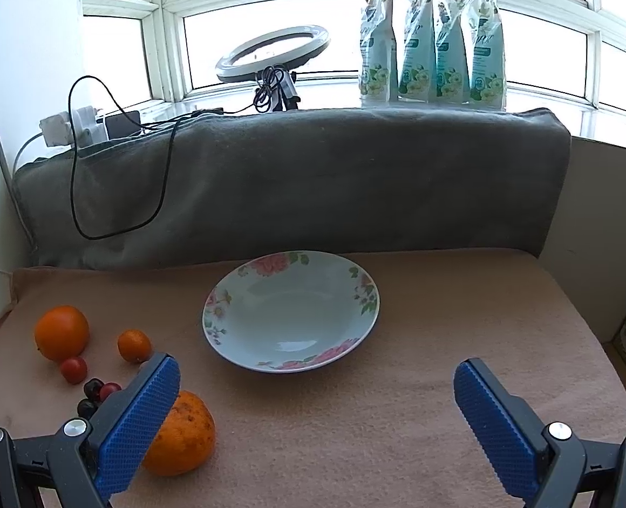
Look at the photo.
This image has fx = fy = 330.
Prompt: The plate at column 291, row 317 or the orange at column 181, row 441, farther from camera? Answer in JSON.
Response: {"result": "plate"}

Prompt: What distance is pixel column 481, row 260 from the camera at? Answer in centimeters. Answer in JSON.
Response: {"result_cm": 39.4}

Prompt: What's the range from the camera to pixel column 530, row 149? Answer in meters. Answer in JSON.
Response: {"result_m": 0.322}

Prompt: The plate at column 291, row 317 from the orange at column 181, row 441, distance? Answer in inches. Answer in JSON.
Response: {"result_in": 7.2}

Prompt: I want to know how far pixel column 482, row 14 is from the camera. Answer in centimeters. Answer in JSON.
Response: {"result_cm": 38.6}

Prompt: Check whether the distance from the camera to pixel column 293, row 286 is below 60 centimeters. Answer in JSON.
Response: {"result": true}

